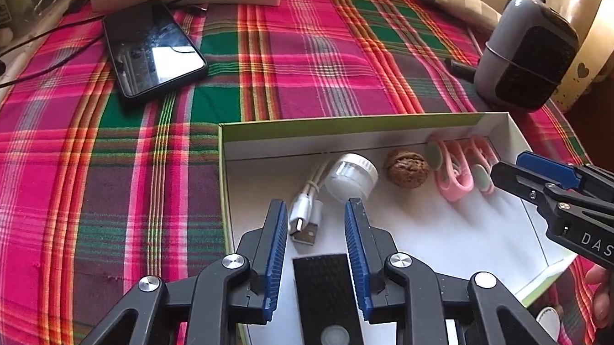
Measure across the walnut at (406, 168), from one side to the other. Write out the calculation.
Physical span ≈ 2.4 cm
Edges: (399, 186), (414, 152)
Span in pixels = √((414 - 399)² + (186 - 152)²) = 37 px
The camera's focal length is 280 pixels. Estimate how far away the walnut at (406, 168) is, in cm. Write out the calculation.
Distance = focal length × physical span / span in pixels = 280 × 2.4 / 37 = 18.2 cm
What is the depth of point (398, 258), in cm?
7.7
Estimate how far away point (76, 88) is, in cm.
17.7
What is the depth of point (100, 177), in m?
0.143
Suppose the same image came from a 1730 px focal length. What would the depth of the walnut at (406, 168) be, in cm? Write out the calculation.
Distance = focal length × physical span / span in pixels = 1730 × 2.4 / 37 = 112.2 cm
